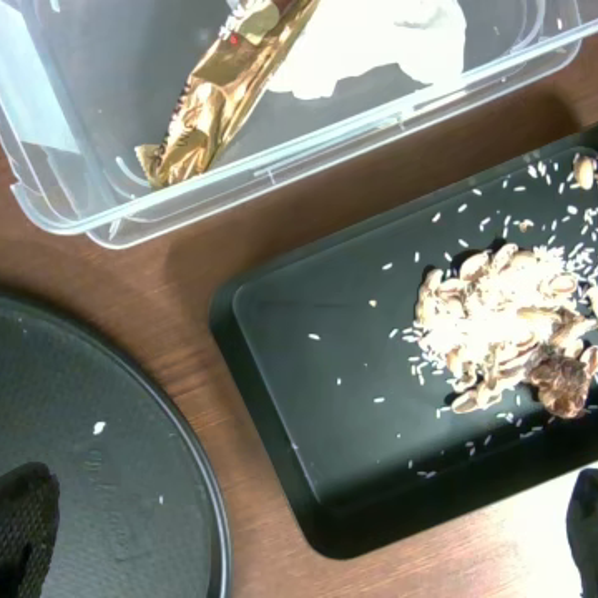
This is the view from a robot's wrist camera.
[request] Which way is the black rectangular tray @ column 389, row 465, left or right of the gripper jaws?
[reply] right
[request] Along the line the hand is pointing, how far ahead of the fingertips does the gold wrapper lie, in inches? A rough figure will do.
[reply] about 9 inches
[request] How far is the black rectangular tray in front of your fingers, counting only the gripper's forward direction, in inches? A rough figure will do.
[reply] about 8 inches
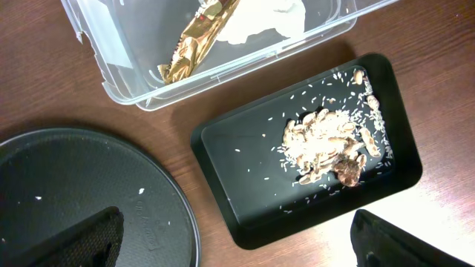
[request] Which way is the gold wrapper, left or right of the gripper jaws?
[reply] left
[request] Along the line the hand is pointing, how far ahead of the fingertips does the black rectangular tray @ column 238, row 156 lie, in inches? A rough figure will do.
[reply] about 9 inches
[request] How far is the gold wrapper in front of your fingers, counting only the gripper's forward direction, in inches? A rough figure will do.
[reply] about 9 inches
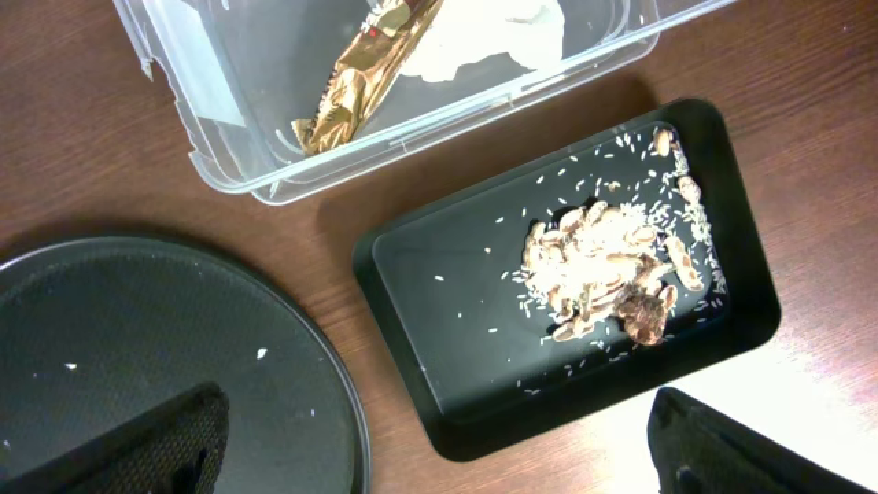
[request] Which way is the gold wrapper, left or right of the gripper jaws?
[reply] left
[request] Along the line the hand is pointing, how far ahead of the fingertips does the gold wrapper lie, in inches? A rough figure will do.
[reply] about 9 inches
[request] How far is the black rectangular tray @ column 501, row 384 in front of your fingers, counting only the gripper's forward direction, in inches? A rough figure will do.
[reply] about 8 inches
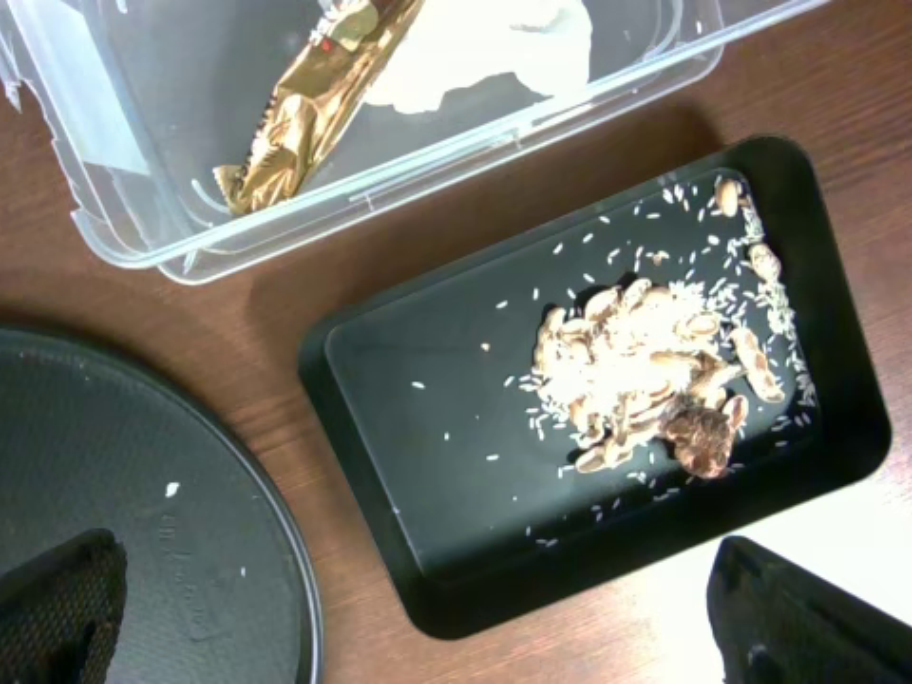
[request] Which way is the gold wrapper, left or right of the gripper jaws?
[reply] left
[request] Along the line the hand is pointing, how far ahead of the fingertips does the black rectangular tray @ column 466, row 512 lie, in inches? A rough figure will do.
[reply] about 8 inches
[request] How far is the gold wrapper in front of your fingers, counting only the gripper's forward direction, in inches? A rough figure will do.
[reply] about 9 inches
